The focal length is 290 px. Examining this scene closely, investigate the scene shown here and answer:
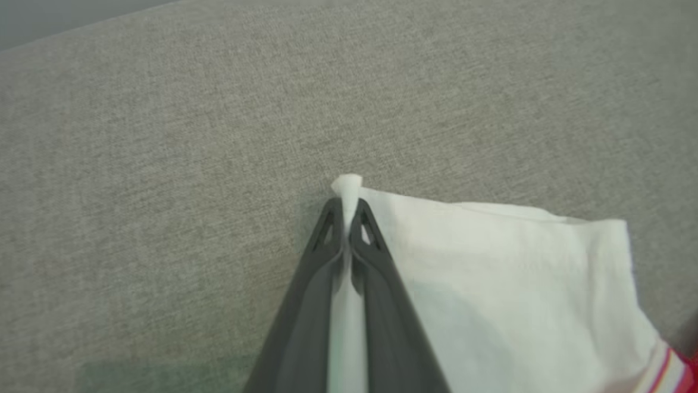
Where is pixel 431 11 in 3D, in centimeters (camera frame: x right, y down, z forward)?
(4.0, -9.1, 14.0)

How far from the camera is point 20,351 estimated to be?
0.084 m

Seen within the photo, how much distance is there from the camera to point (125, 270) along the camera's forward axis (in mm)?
93

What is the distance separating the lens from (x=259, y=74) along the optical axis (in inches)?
4.67

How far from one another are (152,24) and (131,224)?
0.309 ft

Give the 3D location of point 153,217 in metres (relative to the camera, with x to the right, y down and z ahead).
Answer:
(-0.069, 0.007, 0.099)

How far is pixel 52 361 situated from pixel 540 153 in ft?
0.634

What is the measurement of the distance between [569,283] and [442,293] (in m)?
0.050

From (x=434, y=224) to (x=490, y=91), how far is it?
0.067 metres

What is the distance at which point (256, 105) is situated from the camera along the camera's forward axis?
0.114 metres

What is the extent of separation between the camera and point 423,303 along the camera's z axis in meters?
0.104

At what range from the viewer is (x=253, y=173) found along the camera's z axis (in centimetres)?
10.6

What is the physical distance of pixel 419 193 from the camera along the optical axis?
11.2cm

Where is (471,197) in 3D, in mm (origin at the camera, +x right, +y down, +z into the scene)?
(47, 0, 114)

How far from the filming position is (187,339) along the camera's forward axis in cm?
9.1

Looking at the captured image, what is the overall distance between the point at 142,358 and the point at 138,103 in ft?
0.306

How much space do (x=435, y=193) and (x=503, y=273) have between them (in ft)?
0.126

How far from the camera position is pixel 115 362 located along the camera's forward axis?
8.7 cm
